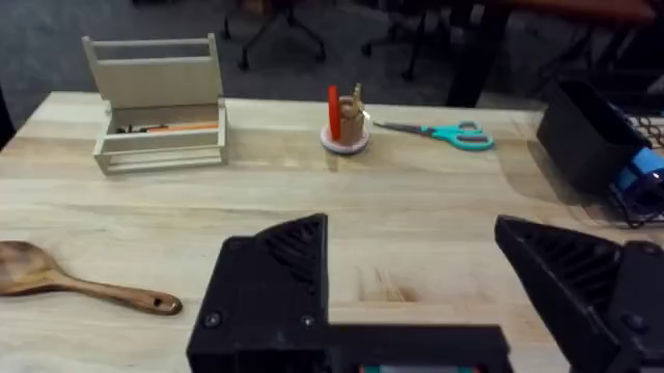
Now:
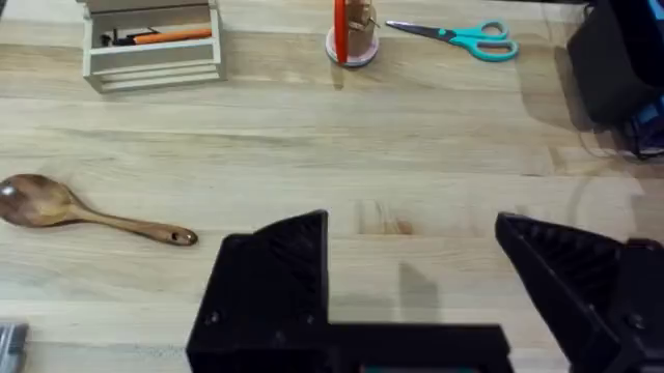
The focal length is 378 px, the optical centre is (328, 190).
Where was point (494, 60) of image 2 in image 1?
[473, 149]
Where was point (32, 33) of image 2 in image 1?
[54, 129]
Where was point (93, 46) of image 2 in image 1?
[108, 133]
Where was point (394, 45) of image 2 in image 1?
[382, 138]
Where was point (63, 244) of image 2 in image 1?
[30, 314]
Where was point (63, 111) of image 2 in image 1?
[66, 189]
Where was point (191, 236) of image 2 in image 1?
[176, 304]
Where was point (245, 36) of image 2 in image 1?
[247, 132]
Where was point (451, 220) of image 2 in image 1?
[457, 286]
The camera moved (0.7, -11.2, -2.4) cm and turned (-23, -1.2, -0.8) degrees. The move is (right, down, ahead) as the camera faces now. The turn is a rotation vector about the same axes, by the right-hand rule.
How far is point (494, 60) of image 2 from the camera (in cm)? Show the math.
In image 1: (473, 149)
Lens distortion: small
With the camera's turn undone = (473, 149) rotated by (23, 1.2, 0.8) degrees = (505, -20)
Disparity in y = -20 - 60 = -80 px
Pixels from centre = -20 - 190 = -210 px
Depth = (focal length * move down - pixels from centre * move ahead) / disparity = (378 * (-11.2) - (-210) * (-2.4)) / (-80) = (-4233.6 - 504) / (-80) = -4737.6 / (-80) = 59.2 cm
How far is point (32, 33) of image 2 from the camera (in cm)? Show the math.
In image 1: (54, 129)
Lens distortion: small
With the camera's turn undone = (54, 129) rotated by (23, 1.2, 0.8) degrees = (24, -50)
Disparity in y = -50 - 33 = -83 px
Pixels from centre = -50 - 190 = -240 px
Depth = (focal length * move down - pixels from centre * move ahead) / disparity = (378 * (-11.2) - (-240) * (-2.4)) / (-83) = (-4233.6 - 576) / (-83) = -4809.6 / (-83) = 57.9 cm
